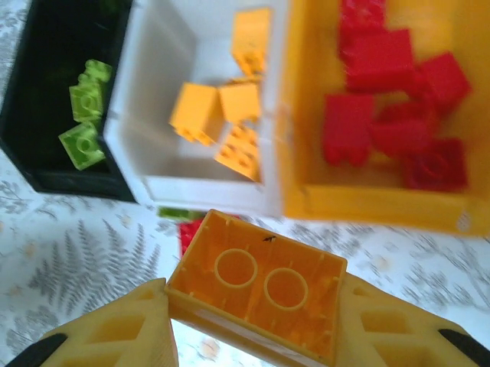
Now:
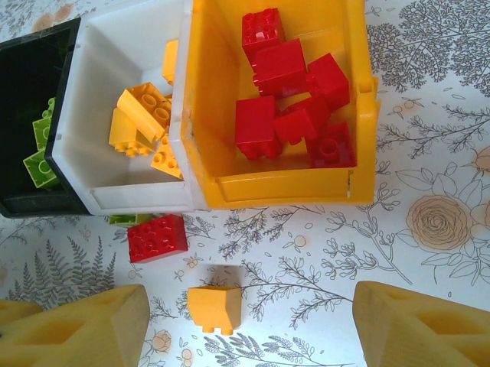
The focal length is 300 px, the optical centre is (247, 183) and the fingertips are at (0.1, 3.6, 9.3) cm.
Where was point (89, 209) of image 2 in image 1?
[137, 197]
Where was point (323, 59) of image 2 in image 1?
[441, 58]
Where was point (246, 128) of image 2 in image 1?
[336, 129]
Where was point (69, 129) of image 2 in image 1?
[124, 107]
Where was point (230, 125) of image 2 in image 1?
[312, 120]
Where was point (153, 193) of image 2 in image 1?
[219, 191]
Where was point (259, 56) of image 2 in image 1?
[358, 42]
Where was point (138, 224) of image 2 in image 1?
[192, 221]
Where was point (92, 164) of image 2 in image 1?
[144, 147]
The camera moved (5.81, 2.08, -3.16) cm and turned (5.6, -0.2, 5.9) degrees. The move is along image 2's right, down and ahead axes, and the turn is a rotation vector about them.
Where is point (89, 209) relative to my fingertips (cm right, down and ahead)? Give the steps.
Same point in image 1: (137, 197)
Lens distortion: small
Corrected for the turn = (137, 197) rotated by (-5.6, 0.2, -5.9) degrees = (141, 238)
Disparity in x = 141 - 89 = 52 px
Pixels from centre = 141 - 247 = -106 px
Depth = (focal length * move right - pixels from centre * move ahead) / disparity = (300 * 5.81 - (-106) * (-3.16)) / 52 = (1743 - 334.96) / 52 = 1408.04 / 52 = 27.1 cm
Right of the camera = (x - centre x) * depth / focal length = (89 - 247) * 27.1 / 300 = -14.3 cm
Down from the camera = (y - centre y) * depth / focal length = (209 - 183) * 27.1 / 300 = 2.3 cm
From the fingertips = (right, down, depth) - fingertips = (-14.3, 2.3, 27.1) - (0.1, 3.6, 9.3) = (-14.4, -1.3, 17.8) cm
If I closed now, would that point be between the fingertips? no
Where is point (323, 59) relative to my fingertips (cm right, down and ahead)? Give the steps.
Same point in image 1: (441, 58)
Lens distortion: small
Corrected for the turn = (441, 58) rotated by (-5.6, 0.2, -5.9) degrees = (423, 73)
Disparity in x = 423 - 323 = 100 px
Pixels from centre = 423 - 247 = 176 px
Depth = (focal length * move right - pixels from centre * move ahead) / disparity = (300 * 5.81 - 176 * (-3.16)) / 100 = (1743 - (-556.16)) / 100 = 2299.16 / 100 = 23.0 cm
Right of the camera = (x - centre x) * depth / focal length = (323 - 247) * 23.0 / 300 = 5.8 cm
Down from the camera = (y - centre y) * depth / focal length = (59 - 183) * 23.0 / 300 = -9.5 cm
From the fingertips = (right, down, depth) - fingertips = (5.8, -9.5, 23.0) - (0.1, 3.6, 9.3) = (5.7, -13.1, 13.7) cm
If I closed now, would that point be between the fingertips? no
